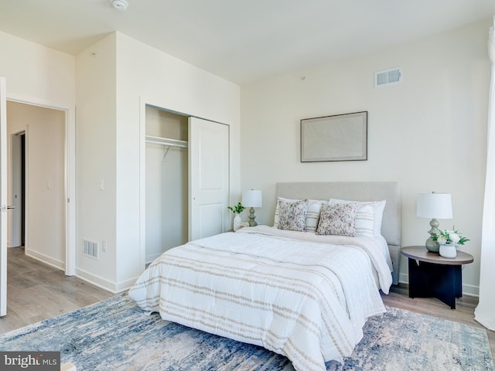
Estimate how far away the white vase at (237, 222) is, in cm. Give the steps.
Opposite edges: (236, 213), (235, 230)
True span ~ 24.7 cm
Apparent span = sqrt((236 - 235)**2 + (230 - 213)**2) = 17 px
Focal length ~ 290 px
Depth = focal length * true span / apparent span = 290 * 24.7 / 17 = 421.4 cm
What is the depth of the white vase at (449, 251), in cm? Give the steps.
Opposite edges: (439, 251), (456, 251)
True span ~ 16.6 cm
Apparent span = 456 - 439 = 17 px
Depth = focal length * true span / apparent span = 290 * 16.6 / 17 = 283.2 cm
